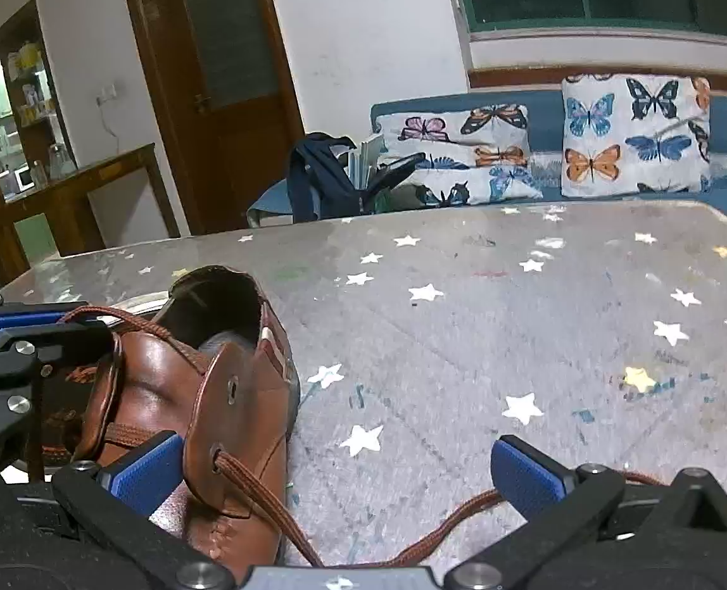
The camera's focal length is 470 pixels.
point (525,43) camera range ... 2.07 metres
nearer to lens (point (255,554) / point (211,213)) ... point (255,554)
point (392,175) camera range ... 1.32 metres
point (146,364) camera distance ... 0.16 metres
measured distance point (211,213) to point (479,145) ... 1.66 metres
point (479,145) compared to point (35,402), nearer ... point (35,402)
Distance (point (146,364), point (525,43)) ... 2.51 metres
